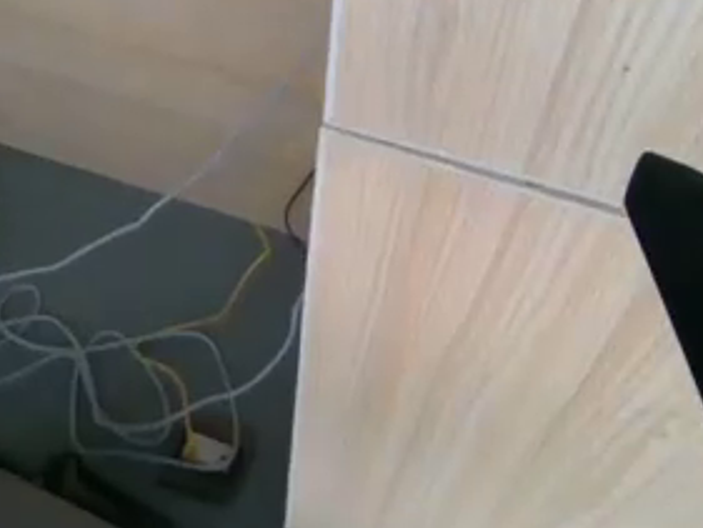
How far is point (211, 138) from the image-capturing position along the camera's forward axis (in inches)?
50.42

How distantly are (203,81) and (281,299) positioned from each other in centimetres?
38.3

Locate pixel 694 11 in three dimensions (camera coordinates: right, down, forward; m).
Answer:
(0.128, -0.096, 0.320)

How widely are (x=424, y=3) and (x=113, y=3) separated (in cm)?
88.0

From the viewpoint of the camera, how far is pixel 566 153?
1.274 ft

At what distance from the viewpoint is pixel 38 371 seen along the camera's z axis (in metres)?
1.269

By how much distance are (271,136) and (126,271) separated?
1.167 feet

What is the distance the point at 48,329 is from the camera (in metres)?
1.301

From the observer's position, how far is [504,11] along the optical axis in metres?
0.340

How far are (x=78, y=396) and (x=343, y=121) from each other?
3.238 feet

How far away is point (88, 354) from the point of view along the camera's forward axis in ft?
4.221

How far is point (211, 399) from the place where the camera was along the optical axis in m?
1.263

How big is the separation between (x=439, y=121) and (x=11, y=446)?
1.051 m

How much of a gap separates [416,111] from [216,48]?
2.592 ft

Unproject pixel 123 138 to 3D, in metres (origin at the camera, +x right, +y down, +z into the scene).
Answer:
(-0.387, -0.213, 1.351)

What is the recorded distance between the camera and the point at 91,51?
1199mm

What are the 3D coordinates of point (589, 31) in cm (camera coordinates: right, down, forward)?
(9.4, -9.4, 33.7)

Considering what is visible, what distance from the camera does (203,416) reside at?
1.252 metres
